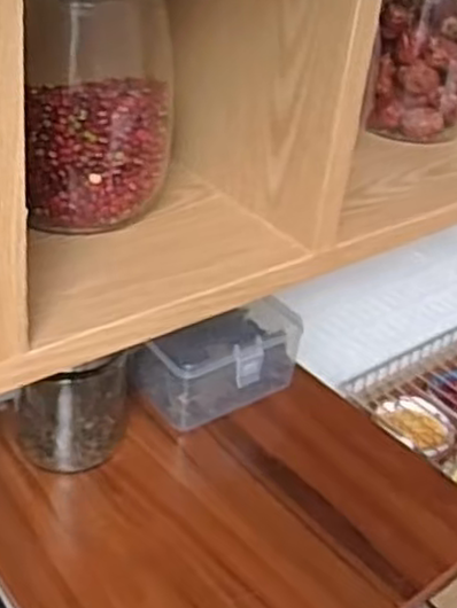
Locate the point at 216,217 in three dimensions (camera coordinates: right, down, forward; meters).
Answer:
(-0.007, -0.053, 0.500)

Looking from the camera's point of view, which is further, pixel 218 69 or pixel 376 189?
pixel 376 189

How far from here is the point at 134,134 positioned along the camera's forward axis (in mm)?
439

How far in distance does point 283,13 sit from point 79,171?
14.3cm

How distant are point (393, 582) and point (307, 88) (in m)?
0.305

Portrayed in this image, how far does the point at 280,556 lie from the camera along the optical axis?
535mm

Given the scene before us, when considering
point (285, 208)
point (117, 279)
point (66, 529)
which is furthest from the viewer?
point (66, 529)

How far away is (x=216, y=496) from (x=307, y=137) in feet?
0.849

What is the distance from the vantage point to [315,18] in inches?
16.72

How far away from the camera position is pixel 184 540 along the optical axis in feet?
1.763

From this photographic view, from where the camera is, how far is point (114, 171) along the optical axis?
1.442 ft

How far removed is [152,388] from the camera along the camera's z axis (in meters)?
0.638

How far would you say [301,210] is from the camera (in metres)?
0.471

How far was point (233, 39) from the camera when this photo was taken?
0.482 m

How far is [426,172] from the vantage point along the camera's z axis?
0.598 metres

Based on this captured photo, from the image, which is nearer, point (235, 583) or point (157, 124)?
point (157, 124)

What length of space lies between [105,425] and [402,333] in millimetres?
604

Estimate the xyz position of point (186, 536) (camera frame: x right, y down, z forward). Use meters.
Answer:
(-0.027, 0.147, 0.541)

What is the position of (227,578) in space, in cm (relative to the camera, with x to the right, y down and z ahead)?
(0.0, 16.5, 51.6)

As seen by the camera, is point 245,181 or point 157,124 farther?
point 245,181

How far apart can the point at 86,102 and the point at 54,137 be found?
2.5cm

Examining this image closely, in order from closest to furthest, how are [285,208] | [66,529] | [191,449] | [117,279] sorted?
[117,279], [285,208], [66,529], [191,449]

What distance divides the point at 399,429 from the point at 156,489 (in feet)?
1.532
